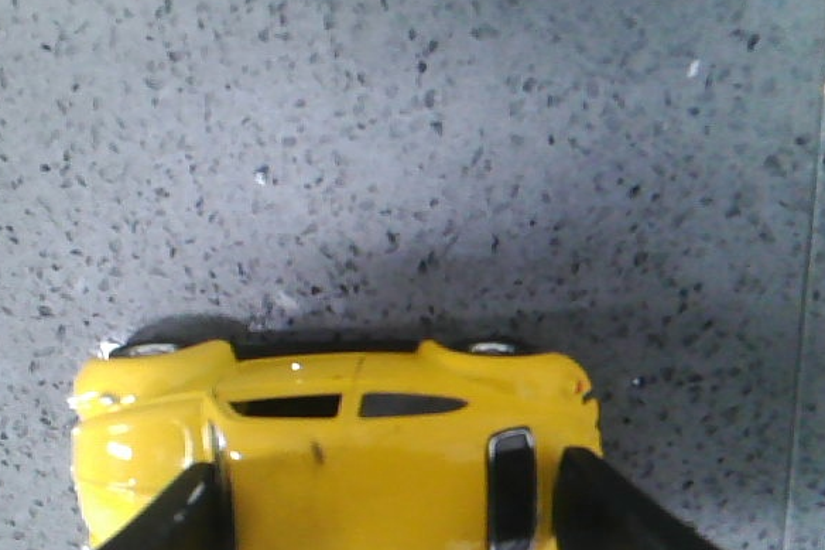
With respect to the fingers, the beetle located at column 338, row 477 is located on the left.
